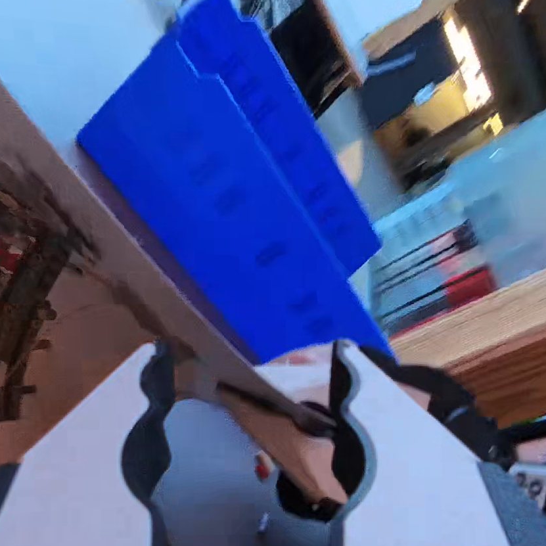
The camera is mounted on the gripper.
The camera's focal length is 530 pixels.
<question>At what distance from the camera does pixel (x=23, y=26) appear? Give it in centimeters.</question>
<answer>38.7</answer>
<question>From where this photo was taken, how far away is pixel (x=127, y=56)? Give it in centimeters.</question>
<answer>51.1</answer>
<question>what's the gap in depth from pixel (x=9, y=116) to pixel (x=23, y=219)
Give it in centimeters.</question>
<answer>2.7</answer>
<question>How far back from the lens is pixel (x=251, y=387)? Give it in centimeters.</question>
<answer>18.8</answer>
<question>I'd like the distance from the camera to pixel (x=1, y=430). Give it in centimeters.</question>
<answer>19.8</answer>
<question>More than 40 cm between the camera and pixel (x=65, y=288)? Return a boolean.</question>
<answer>false</answer>
